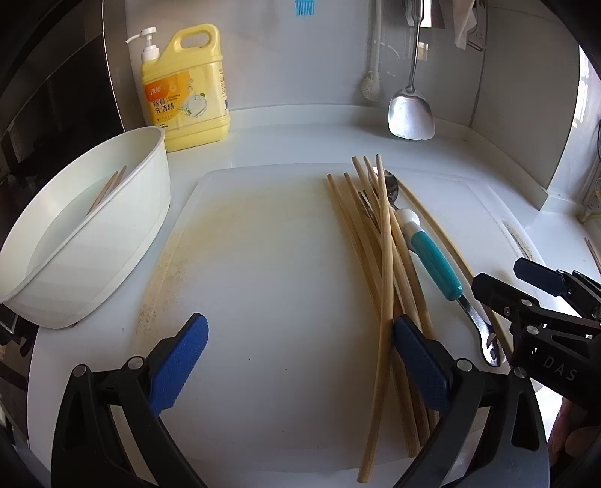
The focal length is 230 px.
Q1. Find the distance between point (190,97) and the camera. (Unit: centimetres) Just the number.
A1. 27.2

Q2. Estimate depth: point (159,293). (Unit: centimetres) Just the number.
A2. 14.3

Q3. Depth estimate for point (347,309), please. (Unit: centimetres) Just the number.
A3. 13.4

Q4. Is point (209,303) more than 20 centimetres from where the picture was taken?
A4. no

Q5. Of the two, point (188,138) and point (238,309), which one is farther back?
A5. point (188,138)

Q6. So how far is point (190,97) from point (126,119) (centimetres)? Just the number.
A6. 15.8

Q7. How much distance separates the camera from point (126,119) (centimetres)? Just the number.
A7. 28.7

